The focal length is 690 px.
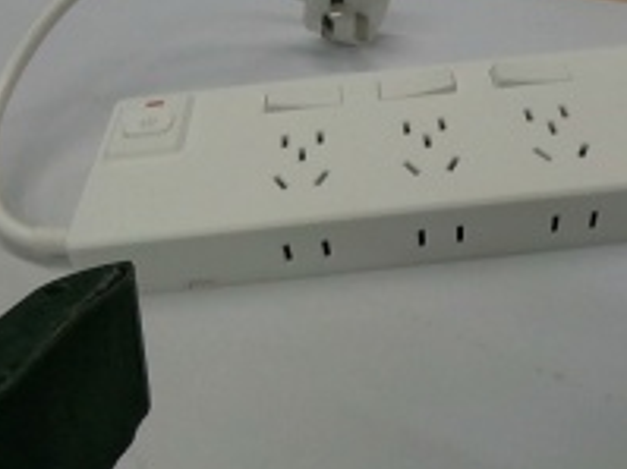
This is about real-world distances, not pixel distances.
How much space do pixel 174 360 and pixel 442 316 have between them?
0.274 feet

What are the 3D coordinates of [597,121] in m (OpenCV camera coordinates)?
(0.100, -0.040, 0.231)

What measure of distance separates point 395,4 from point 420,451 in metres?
0.266

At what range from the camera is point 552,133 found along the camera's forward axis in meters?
0.234

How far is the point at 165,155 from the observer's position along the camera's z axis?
252mm

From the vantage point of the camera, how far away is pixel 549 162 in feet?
0.719

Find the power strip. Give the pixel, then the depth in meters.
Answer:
[404, 165], 0.229 meters

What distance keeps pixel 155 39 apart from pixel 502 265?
0.241 m

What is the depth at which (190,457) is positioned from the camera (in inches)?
7.49

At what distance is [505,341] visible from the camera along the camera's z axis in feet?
0.655

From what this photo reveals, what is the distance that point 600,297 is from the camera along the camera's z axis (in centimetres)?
20.5

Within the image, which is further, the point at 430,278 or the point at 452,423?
the point at 430,278

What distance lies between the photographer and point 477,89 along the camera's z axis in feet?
0.837

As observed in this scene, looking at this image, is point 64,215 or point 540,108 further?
point 64,215

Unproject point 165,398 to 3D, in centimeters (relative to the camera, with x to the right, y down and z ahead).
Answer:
(-4.2, 4.8, 20.6)

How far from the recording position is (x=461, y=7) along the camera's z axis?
358mm

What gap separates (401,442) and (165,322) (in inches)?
3.50

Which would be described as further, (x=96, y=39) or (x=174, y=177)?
(x=96, y=39)
